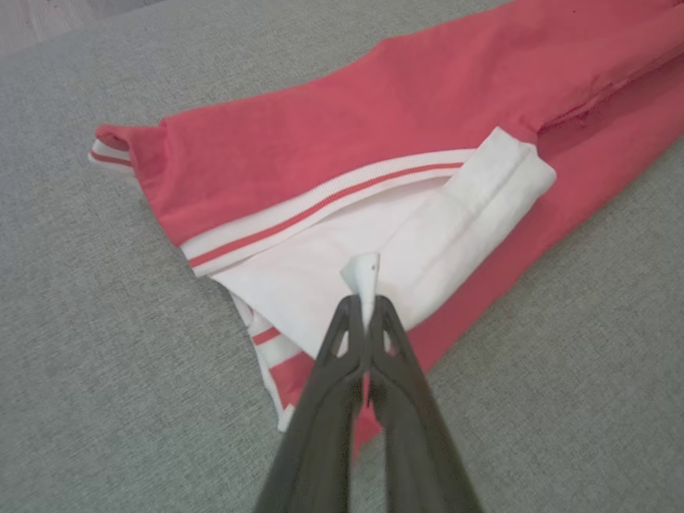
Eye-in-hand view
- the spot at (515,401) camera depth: 6 inches
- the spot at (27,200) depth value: 7 inches
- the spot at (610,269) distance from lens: 7 inches
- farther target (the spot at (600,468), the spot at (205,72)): The spot at (205,72)
